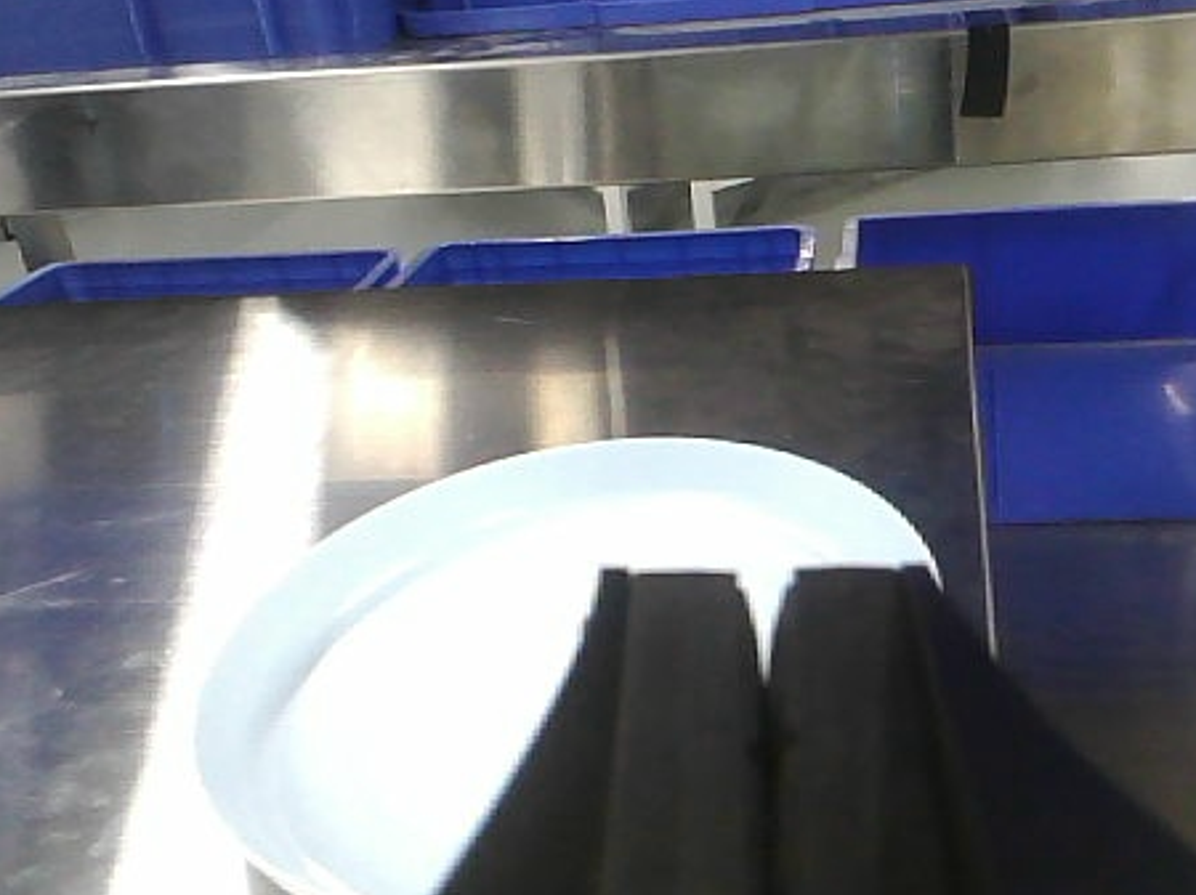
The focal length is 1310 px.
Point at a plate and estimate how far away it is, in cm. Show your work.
Pixel: (376, 699)
Endpoints: (234, 827), (776, 451)
Apparent size = sqrt((776 - 234)^2 + (827 - 451)^2) = 660 px
Physical size: about 16.5 cm
Distance from the camera = focal length * physical size / apparent size = 1310 * 16.5 / 660 = 32.8 cm
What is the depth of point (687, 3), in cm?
70.5
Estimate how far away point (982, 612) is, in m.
0.345
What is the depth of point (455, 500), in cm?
37.5
